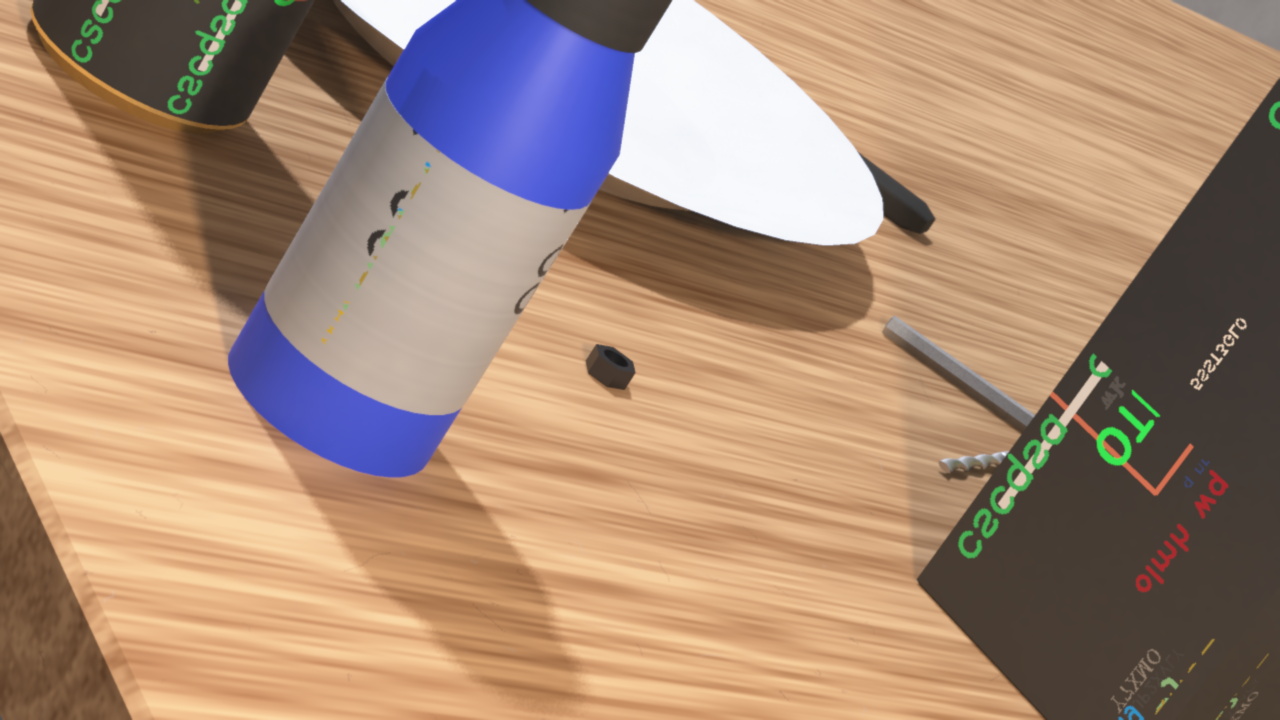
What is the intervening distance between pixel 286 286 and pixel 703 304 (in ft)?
0.652

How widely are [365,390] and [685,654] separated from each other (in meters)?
0.079

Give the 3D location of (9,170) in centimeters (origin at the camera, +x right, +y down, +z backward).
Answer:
(-12.2, -3.7, -50.4)

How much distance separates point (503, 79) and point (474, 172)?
0.056ft

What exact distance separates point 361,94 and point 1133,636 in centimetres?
23.7

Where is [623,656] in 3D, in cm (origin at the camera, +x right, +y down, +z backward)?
(-0.3, 5.4, -47.4)

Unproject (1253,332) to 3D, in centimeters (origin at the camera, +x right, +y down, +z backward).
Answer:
(12.5, -0.6, -53.0)

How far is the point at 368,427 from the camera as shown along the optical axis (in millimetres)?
473

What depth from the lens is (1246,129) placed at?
535mm

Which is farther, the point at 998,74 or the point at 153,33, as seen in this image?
the point at 998,74

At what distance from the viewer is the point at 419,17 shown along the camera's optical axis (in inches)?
28.05

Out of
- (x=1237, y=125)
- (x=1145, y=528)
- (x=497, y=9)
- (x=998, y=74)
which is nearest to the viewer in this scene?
(x=497, y=9)

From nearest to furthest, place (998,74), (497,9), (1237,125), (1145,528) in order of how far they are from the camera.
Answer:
(497,9) < (1145,528) < (998,74) < (1237,125)

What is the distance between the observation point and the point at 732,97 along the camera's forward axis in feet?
2.590

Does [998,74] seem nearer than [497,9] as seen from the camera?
No

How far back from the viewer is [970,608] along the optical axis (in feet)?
1.864

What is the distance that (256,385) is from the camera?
1.563 feet

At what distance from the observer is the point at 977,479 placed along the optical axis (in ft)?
2.157

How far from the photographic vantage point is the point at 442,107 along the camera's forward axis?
1.483 feet

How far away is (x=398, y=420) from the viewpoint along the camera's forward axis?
1.557 feet

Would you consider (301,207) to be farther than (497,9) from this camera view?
Yes

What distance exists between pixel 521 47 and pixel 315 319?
0.063m

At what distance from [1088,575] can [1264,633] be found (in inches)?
1.53
